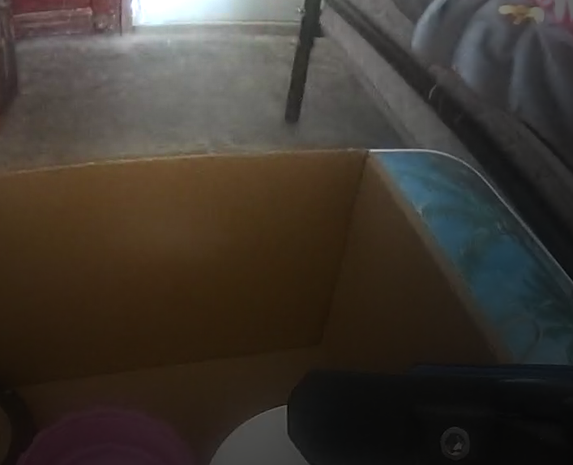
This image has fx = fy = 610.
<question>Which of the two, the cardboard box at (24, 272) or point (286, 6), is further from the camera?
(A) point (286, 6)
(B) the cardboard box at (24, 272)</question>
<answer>(A) point (286, 6)</answer>
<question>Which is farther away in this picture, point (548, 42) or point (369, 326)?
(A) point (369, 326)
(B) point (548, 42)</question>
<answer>(B) point (548, 42)</answer>
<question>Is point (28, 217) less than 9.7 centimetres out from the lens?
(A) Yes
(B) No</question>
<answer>(B) No</answer>
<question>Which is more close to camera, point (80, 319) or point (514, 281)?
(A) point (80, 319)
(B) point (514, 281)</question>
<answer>(A) point (80, 319)</answer>
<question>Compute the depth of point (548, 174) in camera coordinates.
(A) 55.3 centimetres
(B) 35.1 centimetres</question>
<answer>(A) 55.3 centimetres</answer>
